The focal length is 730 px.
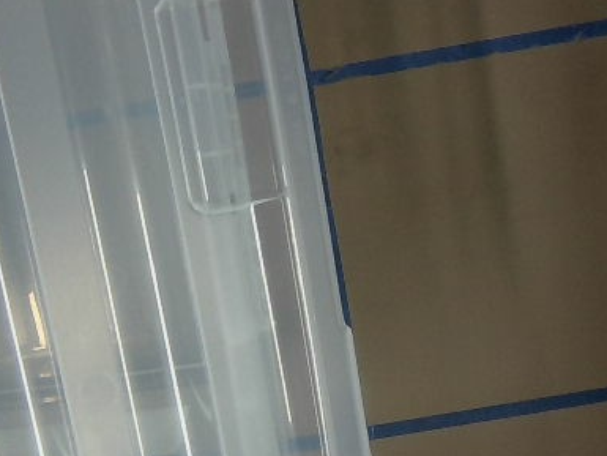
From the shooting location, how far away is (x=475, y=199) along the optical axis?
1.559ft

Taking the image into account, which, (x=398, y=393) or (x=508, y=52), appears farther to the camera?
(x=398, y=393)

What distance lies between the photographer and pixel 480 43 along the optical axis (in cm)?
46.0

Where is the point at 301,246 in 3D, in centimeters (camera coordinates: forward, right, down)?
(31.1, -0.1, 0.8)

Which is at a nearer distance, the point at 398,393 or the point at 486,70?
the point at 486,70

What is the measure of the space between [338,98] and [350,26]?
4.6 centimetres

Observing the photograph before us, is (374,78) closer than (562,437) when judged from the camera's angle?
Yes

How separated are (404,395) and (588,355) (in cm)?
12.7

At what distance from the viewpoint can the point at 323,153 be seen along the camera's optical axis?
0.472 metres

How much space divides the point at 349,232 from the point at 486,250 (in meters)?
0.091

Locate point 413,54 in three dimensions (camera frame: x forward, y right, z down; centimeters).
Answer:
(46.2, 7.0, -11.0)

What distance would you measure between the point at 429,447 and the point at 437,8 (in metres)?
0.291

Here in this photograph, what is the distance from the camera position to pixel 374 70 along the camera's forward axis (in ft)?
1.522

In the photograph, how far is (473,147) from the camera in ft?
1.542

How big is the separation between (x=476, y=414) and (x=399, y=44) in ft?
0.826

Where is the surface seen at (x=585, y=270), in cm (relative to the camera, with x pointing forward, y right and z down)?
(48.1, 18.7, 2.8)

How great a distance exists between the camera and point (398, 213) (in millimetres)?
477

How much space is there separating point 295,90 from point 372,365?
251mm

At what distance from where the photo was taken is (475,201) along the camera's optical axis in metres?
0.475

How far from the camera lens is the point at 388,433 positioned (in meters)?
0.500

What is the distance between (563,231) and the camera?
0.477 metres
